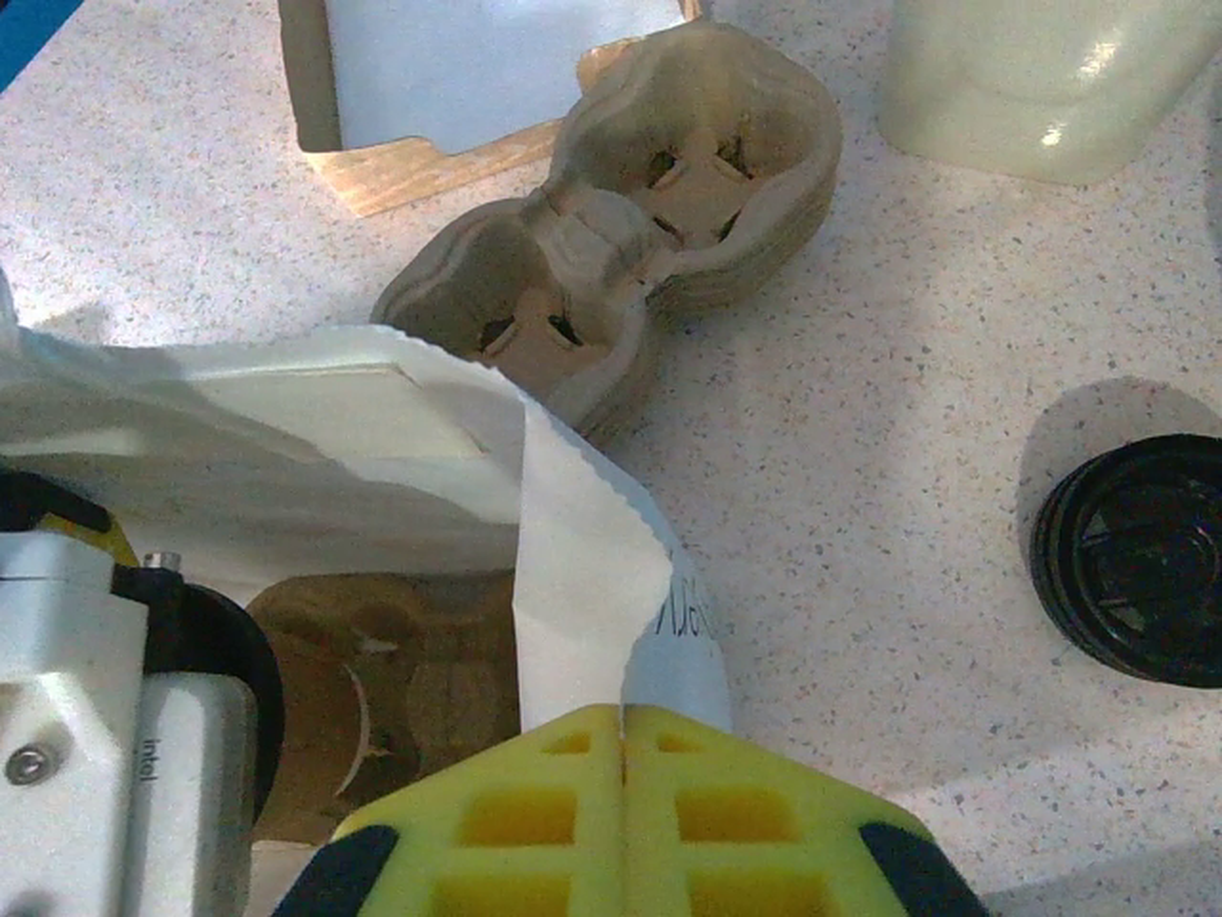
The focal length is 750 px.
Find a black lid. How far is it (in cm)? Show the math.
Position in the image: (1127, 539)
Endpoints: (1126, 446), (1126, 673)
Apparent span = 673 - 446 = 227 px
Real span: about 8.3 cm
Depth = focal length * real span / apparent span = 750 * 8.3 / 227 = 27.4 cm
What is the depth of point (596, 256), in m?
0.30
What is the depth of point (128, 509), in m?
0.21
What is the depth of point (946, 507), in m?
0.32
